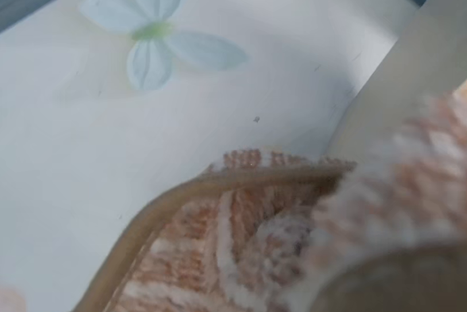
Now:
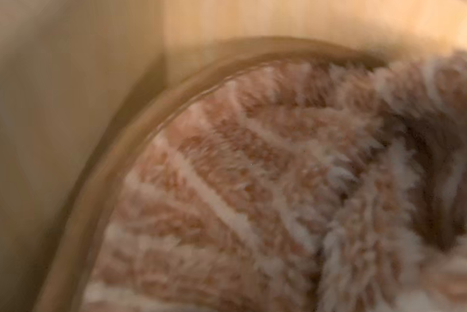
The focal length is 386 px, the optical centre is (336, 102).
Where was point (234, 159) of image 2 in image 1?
moved
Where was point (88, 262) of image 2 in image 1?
moved
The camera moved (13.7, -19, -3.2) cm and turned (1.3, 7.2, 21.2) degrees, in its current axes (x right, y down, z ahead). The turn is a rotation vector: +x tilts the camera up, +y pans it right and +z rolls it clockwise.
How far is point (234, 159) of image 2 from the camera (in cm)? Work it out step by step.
Match in image 1: it moved, so can't triangulate
Estimated depth ~ 10.3 cm
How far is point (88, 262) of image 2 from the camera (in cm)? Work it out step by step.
Match in image 1: it moved, so can't triangulate
Estimated depth ~ 8.7 cm
